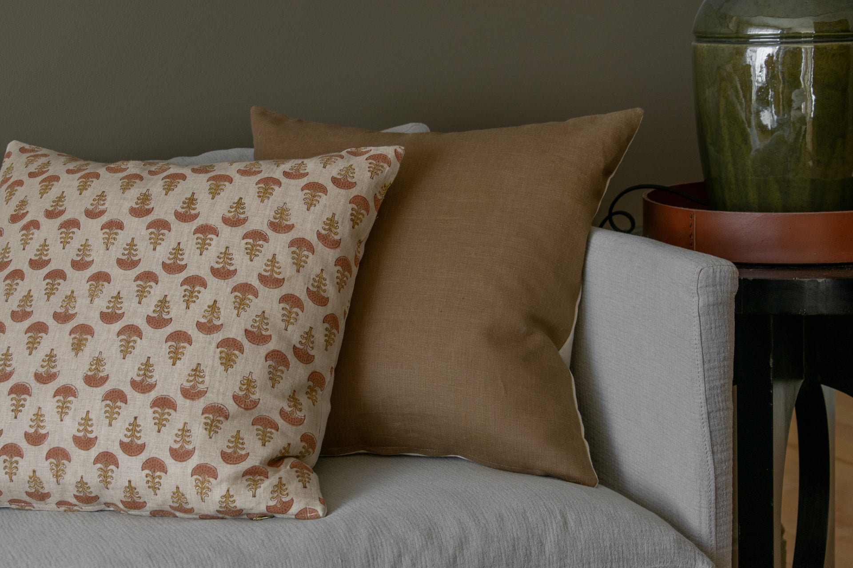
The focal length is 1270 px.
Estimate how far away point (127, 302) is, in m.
1.56
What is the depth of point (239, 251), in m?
1.58
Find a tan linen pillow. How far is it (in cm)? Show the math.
Pixel: (470, 290)
Endpoints: (453, 454), (484, 130)
Span in pixels = √((484 - 453)² + (454 - 130)²) = 325 px
Actual span ≈ 43.0 cm
Depth = focal length × actual span / span in pixels = 1270 × 43.0 / 325 = 168.0 cm
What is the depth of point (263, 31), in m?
2.18
